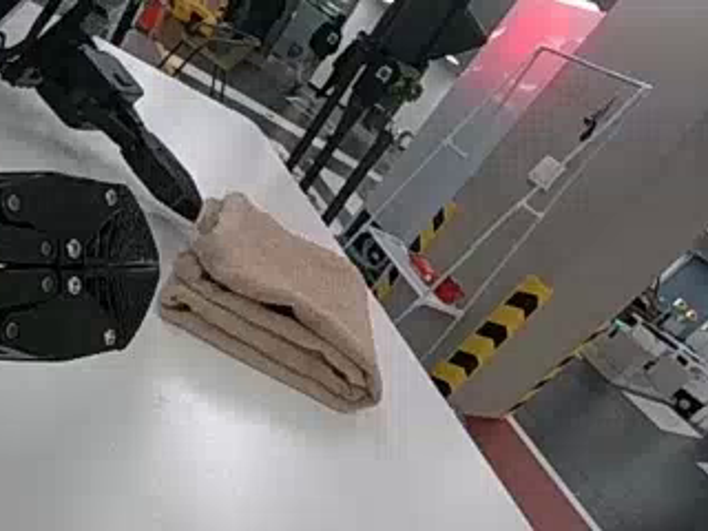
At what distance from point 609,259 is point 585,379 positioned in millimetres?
3610

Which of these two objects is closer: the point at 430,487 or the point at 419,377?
the point at 430,487

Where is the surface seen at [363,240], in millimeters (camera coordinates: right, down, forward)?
(53, -155, 2944)

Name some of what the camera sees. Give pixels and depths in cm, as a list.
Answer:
- towel [286, 288]: 36.4 cm

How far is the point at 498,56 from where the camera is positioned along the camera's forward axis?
8.497ft

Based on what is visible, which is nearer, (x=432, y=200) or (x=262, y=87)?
(x=432, y=200)

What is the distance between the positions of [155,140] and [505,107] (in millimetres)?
2269

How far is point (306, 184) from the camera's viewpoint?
8.197 feet

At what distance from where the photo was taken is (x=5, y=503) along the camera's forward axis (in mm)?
192

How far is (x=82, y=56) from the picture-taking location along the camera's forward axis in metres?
0.389

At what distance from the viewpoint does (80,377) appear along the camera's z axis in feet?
0.864

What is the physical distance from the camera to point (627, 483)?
3.446 m

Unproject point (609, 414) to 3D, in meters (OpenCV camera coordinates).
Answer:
(2.404, 1.414, 4.708)

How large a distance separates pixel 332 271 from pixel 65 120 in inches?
11.21

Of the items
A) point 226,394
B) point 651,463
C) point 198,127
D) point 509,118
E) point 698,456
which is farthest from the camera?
point 698,456

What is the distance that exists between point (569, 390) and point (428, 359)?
278.8 centimetres

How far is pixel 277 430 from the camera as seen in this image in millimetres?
330

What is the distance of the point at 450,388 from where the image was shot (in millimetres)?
2306
